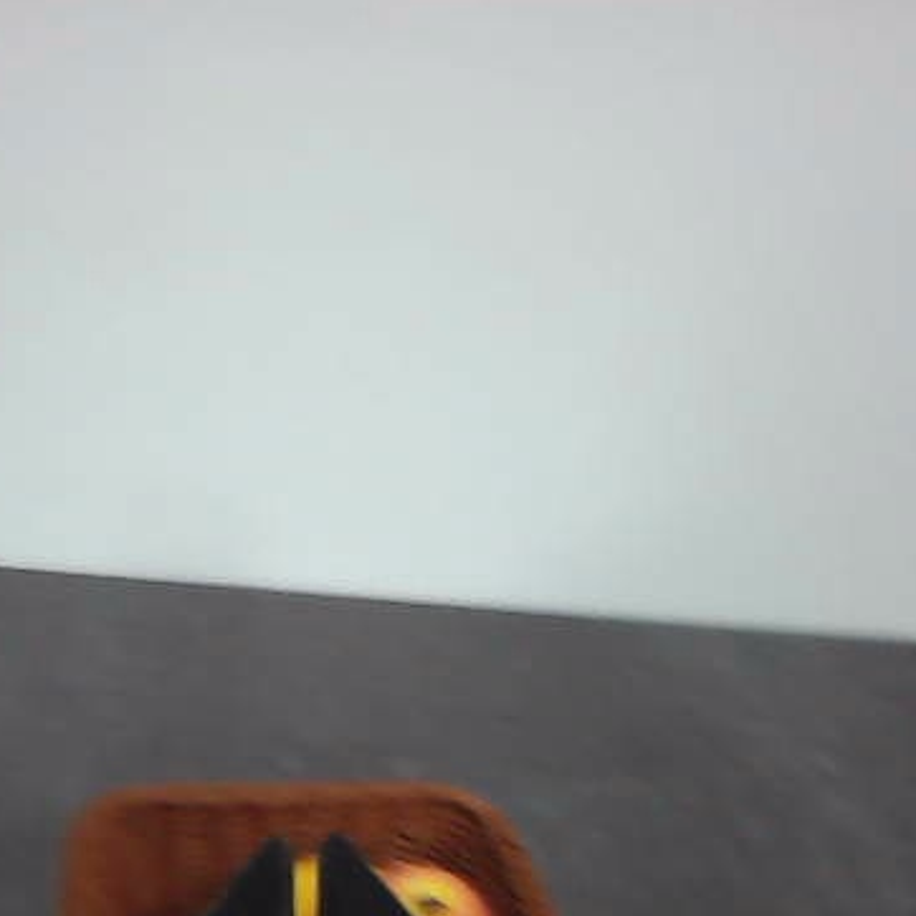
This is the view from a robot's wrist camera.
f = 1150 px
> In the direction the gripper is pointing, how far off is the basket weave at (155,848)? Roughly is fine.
roughly 33 centimeters
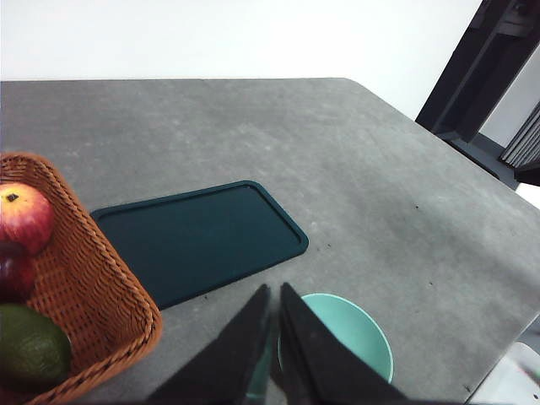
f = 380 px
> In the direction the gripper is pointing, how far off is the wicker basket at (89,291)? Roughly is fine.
roughly 22 centimeters
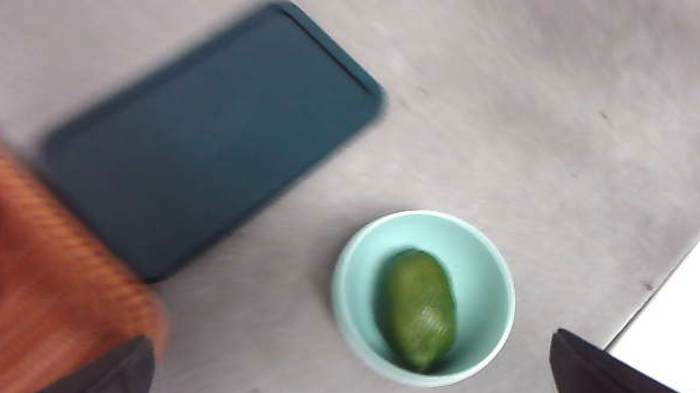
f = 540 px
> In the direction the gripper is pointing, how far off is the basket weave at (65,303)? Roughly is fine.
roughly 23 centimeters
